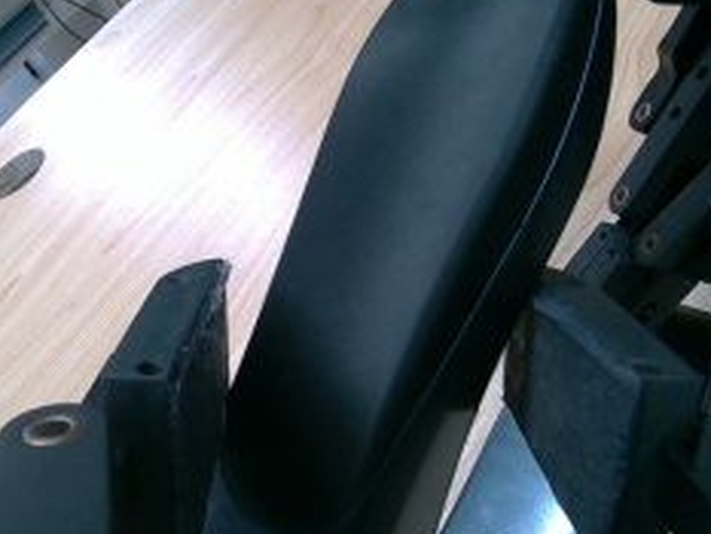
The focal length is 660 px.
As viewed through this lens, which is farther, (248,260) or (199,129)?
(199,129)

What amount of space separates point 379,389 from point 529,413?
0.026m

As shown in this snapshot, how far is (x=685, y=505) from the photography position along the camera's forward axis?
68 millimetres

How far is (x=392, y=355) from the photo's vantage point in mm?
80

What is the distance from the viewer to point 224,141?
1.242 feet

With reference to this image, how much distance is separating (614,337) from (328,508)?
40mm

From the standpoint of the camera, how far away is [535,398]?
0.091 metres

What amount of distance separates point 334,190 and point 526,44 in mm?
30

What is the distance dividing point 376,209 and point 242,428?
35 millimetres

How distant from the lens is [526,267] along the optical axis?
0.281ft

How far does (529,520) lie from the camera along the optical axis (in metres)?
0.181

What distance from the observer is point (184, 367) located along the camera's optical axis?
0.075 m

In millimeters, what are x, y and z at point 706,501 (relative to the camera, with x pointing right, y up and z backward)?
(33, -22, -65)

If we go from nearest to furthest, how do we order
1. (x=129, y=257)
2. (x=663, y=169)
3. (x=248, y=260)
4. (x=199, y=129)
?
1. (x=663, y=169)
2. (x=248, y=260)
3. (x=129, y=257)
4. (x=199, y=129)

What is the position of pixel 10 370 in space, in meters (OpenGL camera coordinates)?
(-0.175, -0.053, -0.322)

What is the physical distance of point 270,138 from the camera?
1.189 feet

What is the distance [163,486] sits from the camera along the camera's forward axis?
72 millimetres

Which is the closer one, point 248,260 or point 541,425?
point 541,425

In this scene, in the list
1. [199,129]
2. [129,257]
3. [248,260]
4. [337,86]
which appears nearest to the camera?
[248,260]

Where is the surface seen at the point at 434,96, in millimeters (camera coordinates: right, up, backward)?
(10, 22, -87)

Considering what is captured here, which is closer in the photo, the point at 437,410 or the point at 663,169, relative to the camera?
the point at 437,410

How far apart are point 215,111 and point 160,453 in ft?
1.175

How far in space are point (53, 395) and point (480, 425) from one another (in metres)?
0.199
